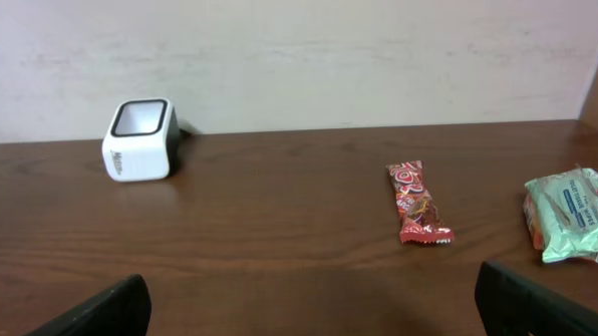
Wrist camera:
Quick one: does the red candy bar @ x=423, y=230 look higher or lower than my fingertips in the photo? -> Higher
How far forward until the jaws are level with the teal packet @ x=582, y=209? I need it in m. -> 0.195 meters
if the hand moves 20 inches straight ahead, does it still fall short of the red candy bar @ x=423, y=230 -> No
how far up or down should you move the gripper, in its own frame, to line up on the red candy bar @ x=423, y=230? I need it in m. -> 0.116 meters down
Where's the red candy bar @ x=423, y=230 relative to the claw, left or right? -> Right
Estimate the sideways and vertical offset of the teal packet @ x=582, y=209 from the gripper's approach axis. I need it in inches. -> 10.3 inches right, 3.2 inches down
